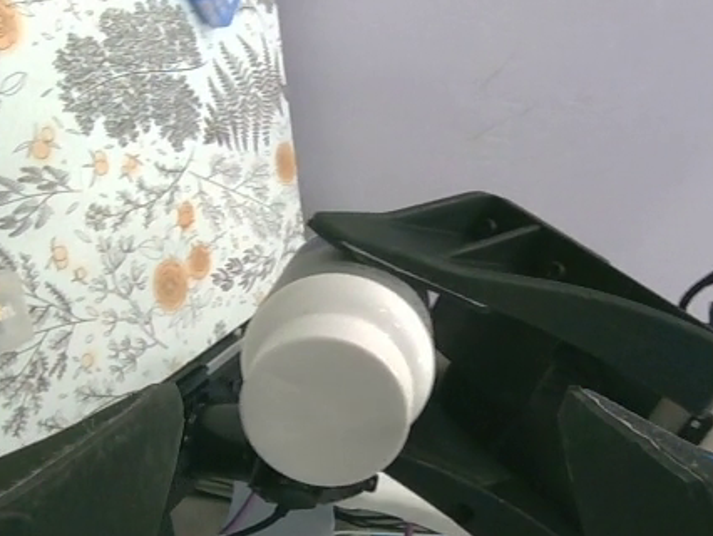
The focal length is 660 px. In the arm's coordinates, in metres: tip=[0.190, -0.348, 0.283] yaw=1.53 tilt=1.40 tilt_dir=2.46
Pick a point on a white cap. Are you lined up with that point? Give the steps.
White cap: pixel (340, 347)
Going straight down, the gripper lands at: (370, 403)
Gap right in the image ≈ -0.010 m
Gap up in the image ≈ 0.013 m
Image right, in the arm's axes = (cos(yaw), sin(yaw)) = (cos(1.53), sin(1.53)) = (0.041, 0.999)
Image up, in the arm's axes = (-sin(yaw), cos(yaw)) = (-0.999, 0.041)
Move = gap right * image right + gap up * image up = -0.010 * (0.041, 0.999) + 0.013 * (-0.999, 0.041) = (-0.013, -0.009) m
Target = tip + move = (0.190, -0.348) + (-0.013, -0.009) = (0.177, -0.357) m
Length of the move = sqrt((-0.013)^2 + (-0.009)^2) = 0.016 m
Lined up (within 0.02 m)? 0.016 < 0.02, so yes
